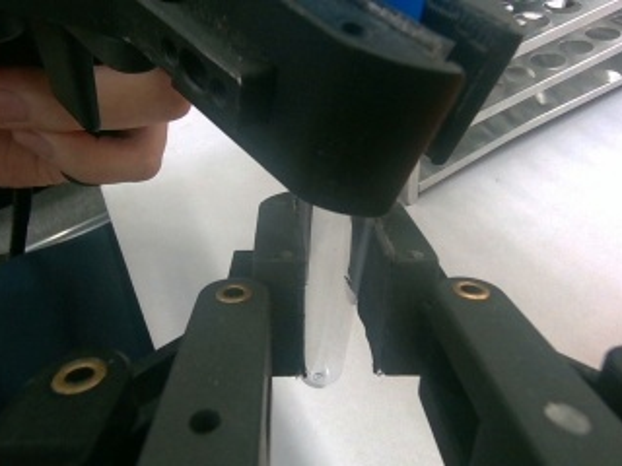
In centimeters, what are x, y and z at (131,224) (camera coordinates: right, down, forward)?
(-11.6, -0.6, 26.8)

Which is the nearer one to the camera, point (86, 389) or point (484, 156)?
point (86, 389)

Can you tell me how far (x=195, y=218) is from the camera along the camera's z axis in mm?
264

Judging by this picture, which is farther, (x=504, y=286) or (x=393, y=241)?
(x=504, y=286)

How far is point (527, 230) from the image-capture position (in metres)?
0.224

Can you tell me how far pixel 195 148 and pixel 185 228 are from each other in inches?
3.27

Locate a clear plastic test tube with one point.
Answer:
(331, 292)

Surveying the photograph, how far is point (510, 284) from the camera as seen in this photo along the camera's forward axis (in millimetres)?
203

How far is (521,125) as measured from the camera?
0.257m

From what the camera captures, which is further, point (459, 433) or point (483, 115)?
point (483, 115)

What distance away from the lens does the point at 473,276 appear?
0.210m

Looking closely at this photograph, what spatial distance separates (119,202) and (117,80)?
0.604 ft

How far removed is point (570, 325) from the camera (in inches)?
7.33

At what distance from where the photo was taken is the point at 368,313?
8.6 cm

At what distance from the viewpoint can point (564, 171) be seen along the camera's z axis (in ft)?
0.816

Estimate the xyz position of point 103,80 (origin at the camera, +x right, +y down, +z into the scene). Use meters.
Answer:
(-0.059, -0.044, 0.118)

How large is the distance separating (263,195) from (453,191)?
116mm

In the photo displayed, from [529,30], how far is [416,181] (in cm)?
9.4
